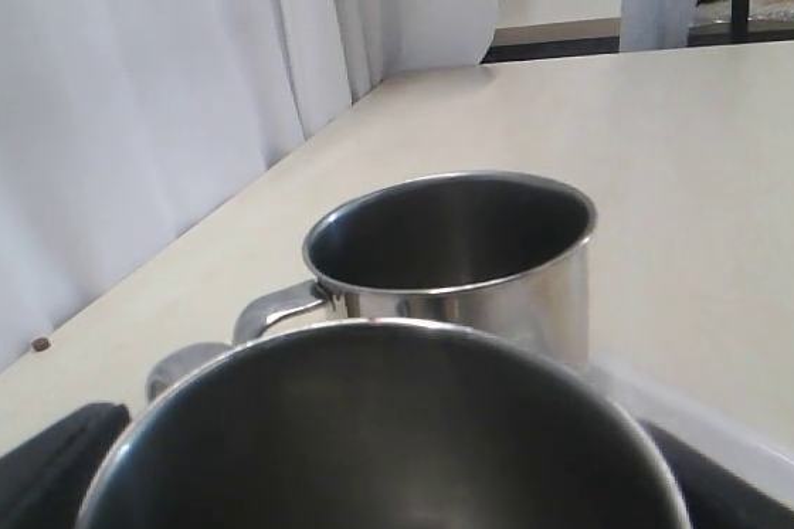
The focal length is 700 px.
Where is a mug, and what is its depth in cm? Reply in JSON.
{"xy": [478, 248], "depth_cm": 23.9}
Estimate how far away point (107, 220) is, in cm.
39.9
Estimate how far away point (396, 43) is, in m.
0.77
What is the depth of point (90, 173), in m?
0.39
